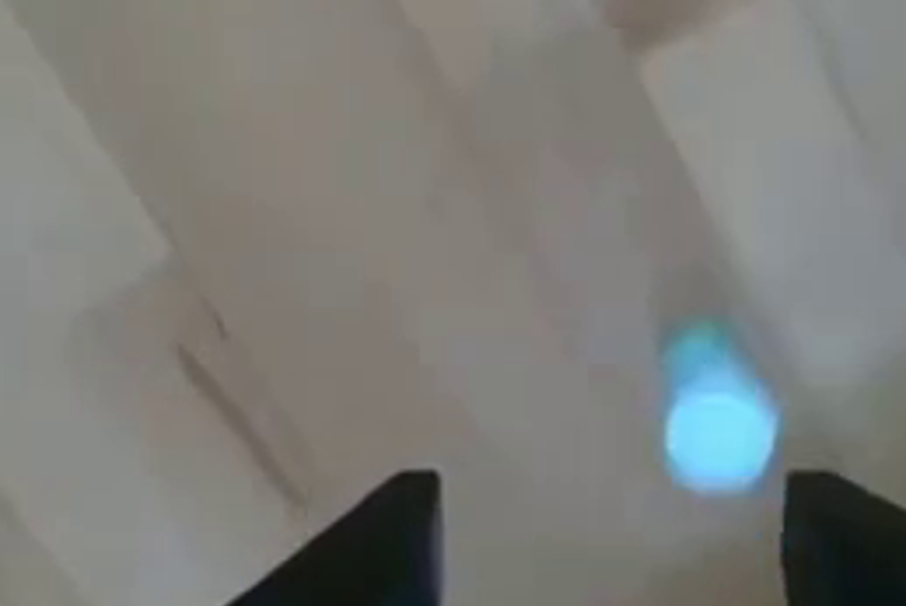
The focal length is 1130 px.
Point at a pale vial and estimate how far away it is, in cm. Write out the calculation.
Pixel: (715, 425)
Endpoints: (666, 408), (774, 408)
Size in pixels = 774 - 666 = 108 px
Actual size ≈ 2.7 cm
Distance from the camera = focal length * actual size / size in pixels = 1130 * 2.7 / 108 = 28.2 cm
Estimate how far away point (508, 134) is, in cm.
32.9
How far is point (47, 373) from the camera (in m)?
0.362
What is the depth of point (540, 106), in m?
0.326
